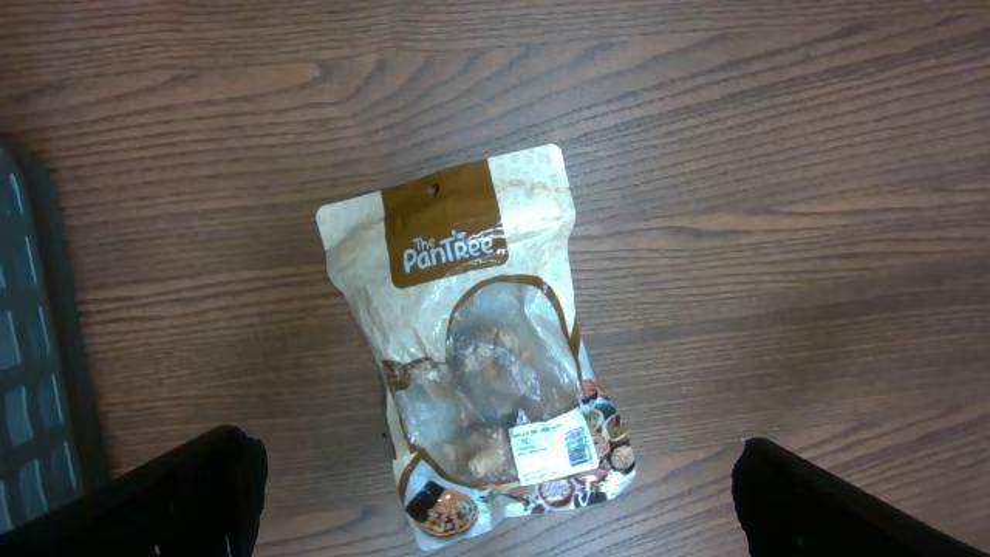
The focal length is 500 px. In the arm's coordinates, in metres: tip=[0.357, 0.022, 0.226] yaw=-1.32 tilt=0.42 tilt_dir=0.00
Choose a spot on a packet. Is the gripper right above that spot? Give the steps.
Packet: at (449, 265)
Going straight down, the gripper lands at: (457, 319)
Error right in the picture ≈ -0.005 m
Error up in the picture ≈ 0.032 m
Picture right, in the arm's axes = (cos(yaw), sin(yaw)) = (cos(-1.32), sin(-1.32)) = (0.248, -0.969)
Picture up, in the arm's axes = (-sin(yaw), cos(yaw)) = (0.969, 0.248)
Move = error right * picture right + error up * picture up = -0.005 * (0.248, -0.969) + 0.032 * (0.969, 0.248) = (0.030, 0.013) m
New position = tip + move = (0.357, 0.022) + (0.030, 0.013) = (0.387, 0.035) m
Length of the move = sqrt(0.030^2 + 0.013^2) = 0.033 m
Lined up (within 0.02 m)? 0.033 >= 0.02, so no
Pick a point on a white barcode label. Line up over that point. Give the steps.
White barcode label: at (551, 443)
Going straight down, the gripper lands at: (457, 319)
Error right in the picture ≈ 0.056 m
Error up in the picture ≈ -0.074 m
Picture right, in the arm's axes = (cos(yaw), sin(yaw)) = (cos(-1.32), sin(-1.32)) = (0.248, -0.969)
Picture up, in the arm's axes = (-sin(yaw), cos(yaw)) = (0.969, 0.248)
Move = error right * picture right + error up * picture up = 0.056 * (0.248, -0.969) + (-0.074) * (0.969, 0.248) = (-0.058, -0.073) m
New position = tip + move = (0.357, 0.022) + (-0.058, -0.073) = (0.299, -0.051) m
Length of the move = sqrt((-0.058)^2 + (-0.073)^2) = 0.093 m
Lined up already (within 0.02 m)? 0.093 >= 0.02, so no
